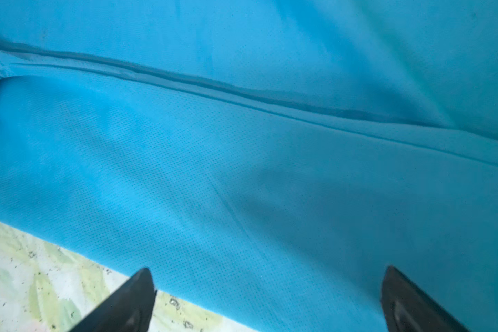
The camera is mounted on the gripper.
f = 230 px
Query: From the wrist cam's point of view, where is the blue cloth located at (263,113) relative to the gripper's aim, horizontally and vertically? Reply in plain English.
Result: To aim the arm at the blue cloth, jog it 0.1 inches left and 1.8 inches up.
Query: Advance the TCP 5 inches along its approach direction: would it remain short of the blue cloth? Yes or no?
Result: no
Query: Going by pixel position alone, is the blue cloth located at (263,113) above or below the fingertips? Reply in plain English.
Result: In the picture, the blue cloth located at (263,113) is above the fingertips.
